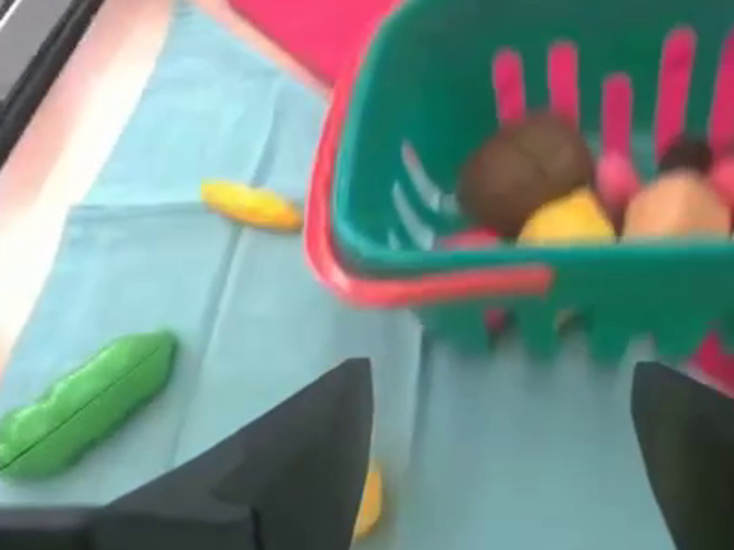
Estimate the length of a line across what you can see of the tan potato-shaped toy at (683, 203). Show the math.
True span ≈ 3.8 cm
Edge pixels: (629, 205), (724, 203)
Apparent span = √((724 − 629)² + (205 − 203)²) = 95 px
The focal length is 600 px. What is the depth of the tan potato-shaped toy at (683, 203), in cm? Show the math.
Distance from the camera = focal length × true span / apparent span = 600 × 3.8 / 95 = 24.0 cm
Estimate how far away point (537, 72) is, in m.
0.286
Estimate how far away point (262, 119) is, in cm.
37.9
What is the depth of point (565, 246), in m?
0.163
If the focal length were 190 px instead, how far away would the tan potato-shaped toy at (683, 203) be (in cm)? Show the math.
Distance from the camera = focal length × true span / apparent span = 190 × 3.8 / 95 = 7.6 cm
